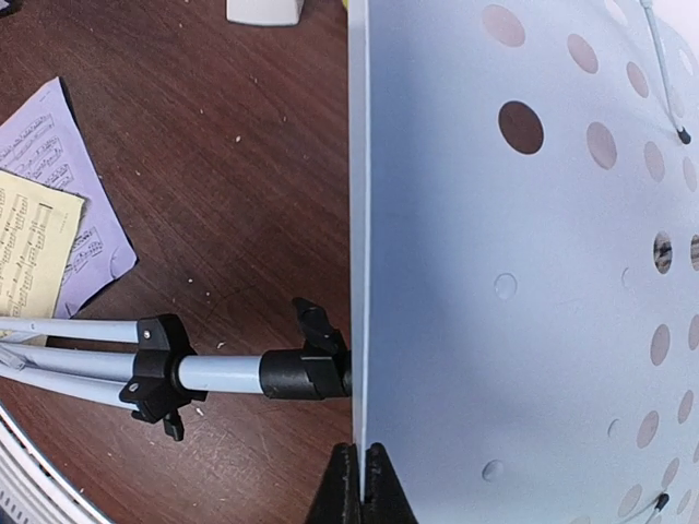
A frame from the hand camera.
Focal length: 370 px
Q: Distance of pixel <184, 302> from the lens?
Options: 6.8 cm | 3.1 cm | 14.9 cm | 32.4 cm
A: 32.4 cm
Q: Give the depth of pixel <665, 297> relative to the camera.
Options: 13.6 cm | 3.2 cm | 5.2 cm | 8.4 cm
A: 13.6 cm
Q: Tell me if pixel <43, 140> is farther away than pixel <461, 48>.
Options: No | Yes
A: Yes
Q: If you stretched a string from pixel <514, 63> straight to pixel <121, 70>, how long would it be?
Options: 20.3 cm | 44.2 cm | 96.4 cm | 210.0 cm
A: 44.2 cm
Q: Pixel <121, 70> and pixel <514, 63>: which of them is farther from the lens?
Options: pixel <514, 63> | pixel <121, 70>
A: pixel <121, 70>
